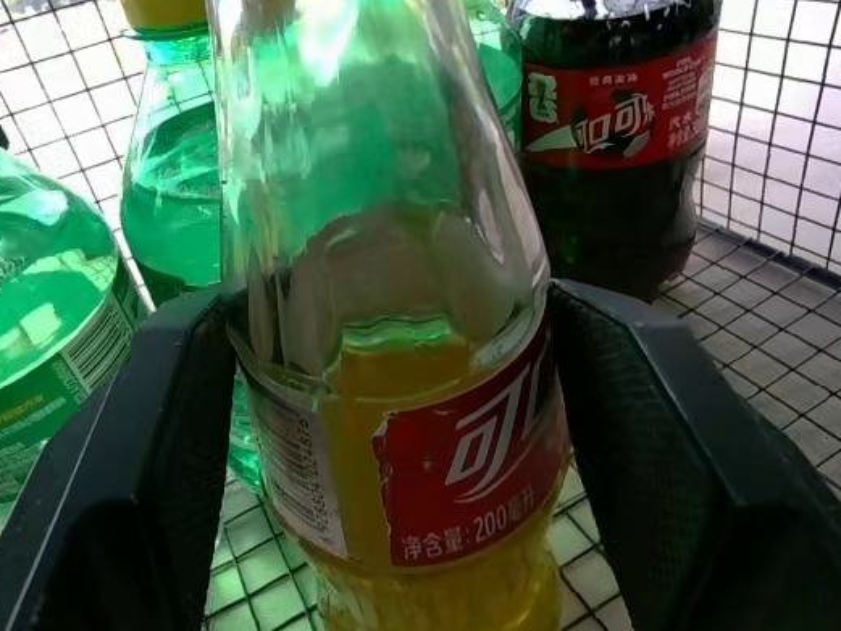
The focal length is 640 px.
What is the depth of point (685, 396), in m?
0.066
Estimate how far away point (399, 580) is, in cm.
9.4
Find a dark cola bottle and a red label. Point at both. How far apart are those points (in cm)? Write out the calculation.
Dark cola bottle: at (615, 10), depth ≈ 18.4 cm
Red label: at (630, 115), depth ≈ 19.4 cm
Gap in the image plane ≈ 3.0 cm
Depth gap = 19.4 - 18.4 = 1.0 cm
Distance = √(gap in the image plane² + depth gap²) = √(3.0² + 1.0²) = 3.2 cm
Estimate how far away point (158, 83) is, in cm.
12.8
